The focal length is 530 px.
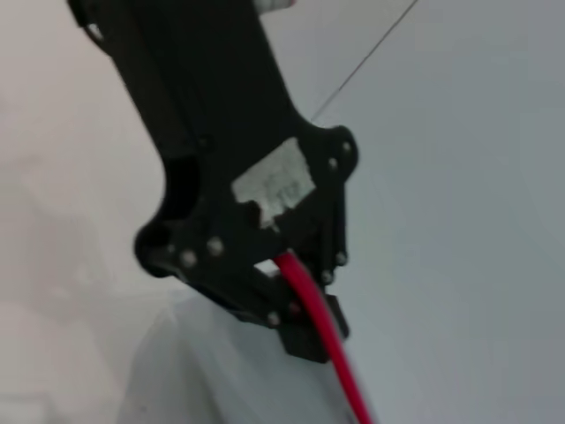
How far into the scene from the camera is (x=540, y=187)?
35.8cm

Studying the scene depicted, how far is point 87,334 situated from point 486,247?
262 millimetres

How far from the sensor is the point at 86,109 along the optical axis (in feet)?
1.272

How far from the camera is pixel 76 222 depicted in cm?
34.0

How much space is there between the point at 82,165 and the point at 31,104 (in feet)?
0.189

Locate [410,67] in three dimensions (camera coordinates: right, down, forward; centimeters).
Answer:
(10.3, -12.2, 45.0)

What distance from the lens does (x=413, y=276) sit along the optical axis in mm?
392

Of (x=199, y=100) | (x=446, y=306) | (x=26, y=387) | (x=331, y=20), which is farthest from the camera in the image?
(x=331, y=20)

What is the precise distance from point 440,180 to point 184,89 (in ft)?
0.988

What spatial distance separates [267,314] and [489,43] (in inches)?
12.85

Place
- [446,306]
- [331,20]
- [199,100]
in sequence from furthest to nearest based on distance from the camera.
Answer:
[331,20] > [446,306] > [199,100]

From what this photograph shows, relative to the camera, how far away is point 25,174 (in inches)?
13.49

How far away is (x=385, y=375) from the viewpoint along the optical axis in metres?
0.382

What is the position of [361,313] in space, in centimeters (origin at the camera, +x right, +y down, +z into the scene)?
(5.5, 7.6, 40.6)

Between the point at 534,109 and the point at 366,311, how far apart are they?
0.186 meters

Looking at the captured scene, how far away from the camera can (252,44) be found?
152 millimetres

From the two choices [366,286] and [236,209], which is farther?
[366,286]

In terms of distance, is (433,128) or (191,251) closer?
(191,251)

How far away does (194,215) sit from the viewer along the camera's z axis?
0.148m

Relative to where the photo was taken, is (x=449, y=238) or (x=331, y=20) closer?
(x=449, y=238)

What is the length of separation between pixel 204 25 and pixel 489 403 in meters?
0.295

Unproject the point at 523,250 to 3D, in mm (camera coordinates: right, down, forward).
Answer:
(154, 24, 355)

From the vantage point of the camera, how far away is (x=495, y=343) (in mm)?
342
